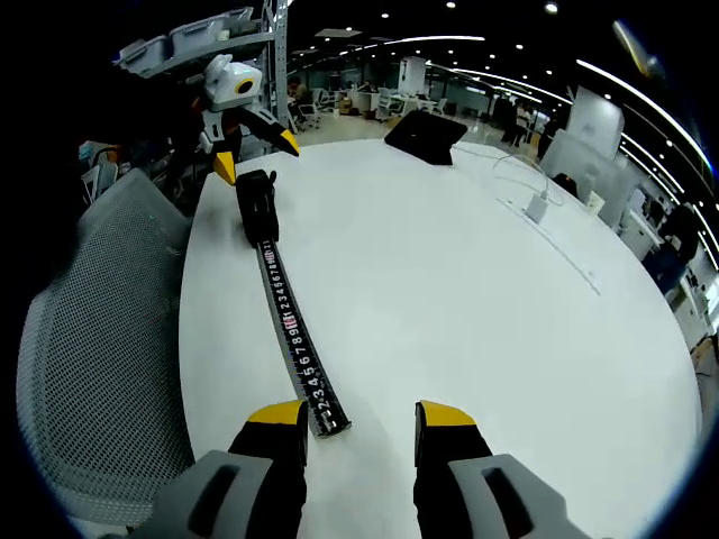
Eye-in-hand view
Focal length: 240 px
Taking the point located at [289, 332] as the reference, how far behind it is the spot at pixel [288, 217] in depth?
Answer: 13.0 centimeters.
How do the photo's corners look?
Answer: Dark, with heavy vignetting.
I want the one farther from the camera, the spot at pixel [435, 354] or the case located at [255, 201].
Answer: The case located at [255, 201].
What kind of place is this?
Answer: A large open-plan office.
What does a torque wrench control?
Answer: How tightly a fastener is turned.
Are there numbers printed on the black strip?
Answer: Yes, there are.
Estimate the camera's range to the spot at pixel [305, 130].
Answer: 292.3 centimeters.
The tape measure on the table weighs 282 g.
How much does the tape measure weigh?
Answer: 282 g
